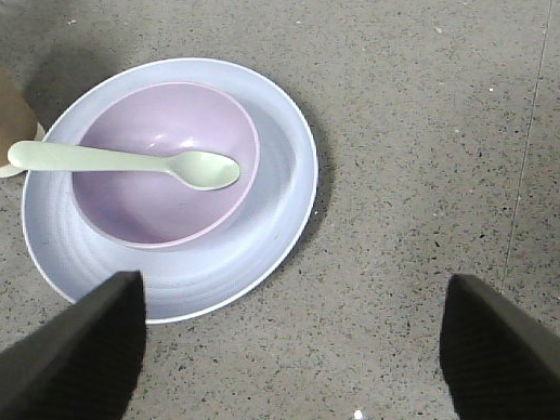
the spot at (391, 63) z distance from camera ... 460 millimeters
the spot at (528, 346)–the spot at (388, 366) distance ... 283 millimeters
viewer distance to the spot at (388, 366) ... 356 millimeters
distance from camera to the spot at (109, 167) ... 376 millimeters
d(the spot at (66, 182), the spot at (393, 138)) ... 259 millimeters
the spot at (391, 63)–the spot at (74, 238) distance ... 295 millimeters
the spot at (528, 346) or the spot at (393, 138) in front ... the spot at (528, 346)
